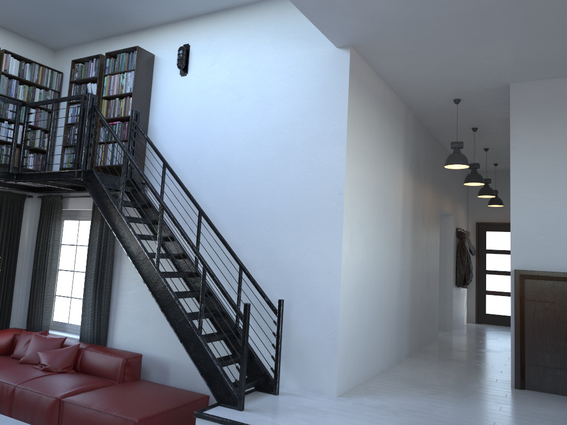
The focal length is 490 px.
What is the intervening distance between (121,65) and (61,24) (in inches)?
42.1

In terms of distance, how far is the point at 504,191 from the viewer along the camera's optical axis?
35.2 ft

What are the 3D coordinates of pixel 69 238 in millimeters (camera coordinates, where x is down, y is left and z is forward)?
(623, 2900, 6649)

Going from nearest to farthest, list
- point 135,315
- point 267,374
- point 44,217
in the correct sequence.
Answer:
1. point 267,374
2. point 135,315
3. point 44,217

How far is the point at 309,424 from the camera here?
3644 mm

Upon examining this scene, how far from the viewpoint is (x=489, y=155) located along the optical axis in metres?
9.22

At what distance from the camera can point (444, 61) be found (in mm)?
5051

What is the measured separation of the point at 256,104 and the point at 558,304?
375cm

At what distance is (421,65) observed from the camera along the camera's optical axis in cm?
520

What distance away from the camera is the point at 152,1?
5.56 m

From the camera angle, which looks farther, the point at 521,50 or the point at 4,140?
the point at 4,140

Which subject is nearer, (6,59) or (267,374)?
(267,374)

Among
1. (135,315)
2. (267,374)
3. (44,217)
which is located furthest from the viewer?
(44,217)

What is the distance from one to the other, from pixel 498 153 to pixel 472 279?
2.60m

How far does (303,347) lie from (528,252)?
264 cm

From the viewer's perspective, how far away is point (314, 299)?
4.62 metres

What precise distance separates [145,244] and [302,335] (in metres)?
2.25

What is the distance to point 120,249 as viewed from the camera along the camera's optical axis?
595 centimetres

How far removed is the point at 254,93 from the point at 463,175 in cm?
662

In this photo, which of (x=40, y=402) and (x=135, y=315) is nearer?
(x=40, y=402)

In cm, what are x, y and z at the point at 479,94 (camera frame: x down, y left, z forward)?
(-120, -239, 597)

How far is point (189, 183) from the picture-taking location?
556cm

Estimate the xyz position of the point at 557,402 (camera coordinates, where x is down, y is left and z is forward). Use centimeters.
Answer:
(198, -259, 465)
